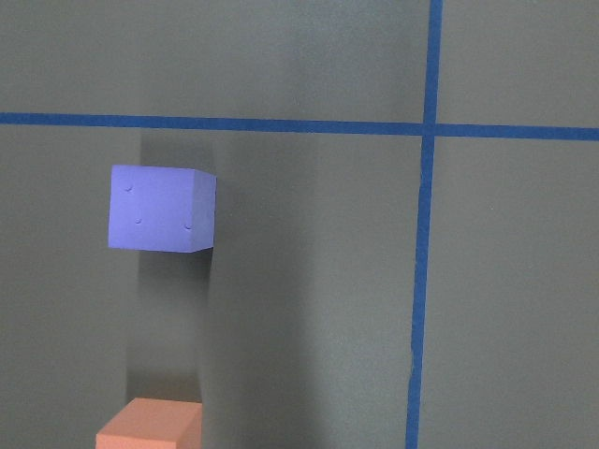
1. How far away does the spot at (51, 277) sit from the point where this was shot?
Around 0.379 m.
2. Where along the depth axis is the spot at (243, 216), counting from the camera?
Around 0.366 m.
3. Between the spot at (243, 216) and the spot at (70, 75), how far is it?
Around 0.195 m.
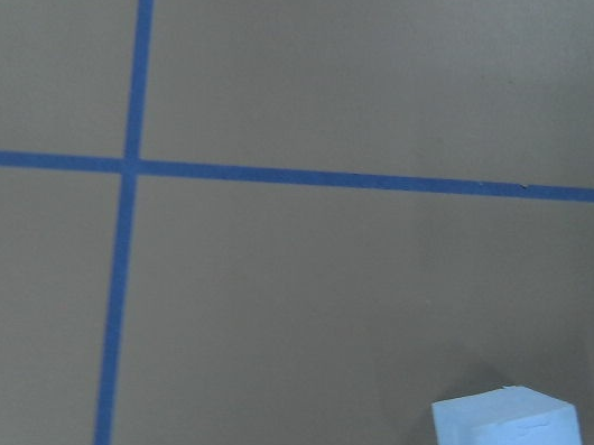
4. How far away does the spot at (217, 203) sit from the point where this was shot?
Around 0.317 m.
5. Where along the depth axis is the spot at (140, 85), counting from the camera?
Around 0.318 m.
6. Between the spot at (35, 11) and the spot at (109, 138), how far is it?
Around 0.090 m.
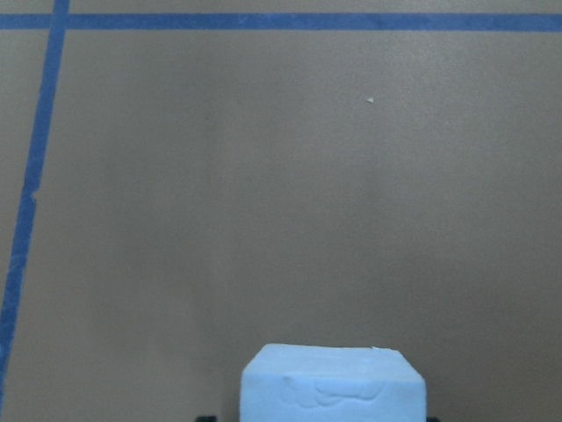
7. How far away does the spot at (195, 225) sit from the point where this was shot?
Around 0.207 m.
8. Where along the depth axis is the spot at (145, 366), counting from the camera?
Around 0.197 m.
9. Between the spot at (288, 110) and the spot at (553, 405), how far is it?
Around 0.184 m.
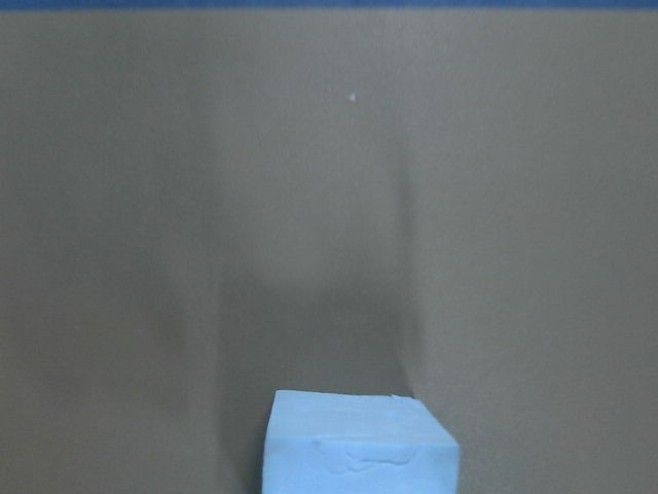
10. How far away does the spot at (46, 48) sit from the point where this was shot?
Around 0.206 m.
11. Where along the depth axis is the spot at (102, 80), counting from the camera?
Around 0.207 m.
12. Between the spot at (136, 80) and the spot at (195, 45), how far is it?
Around 0.030 m.
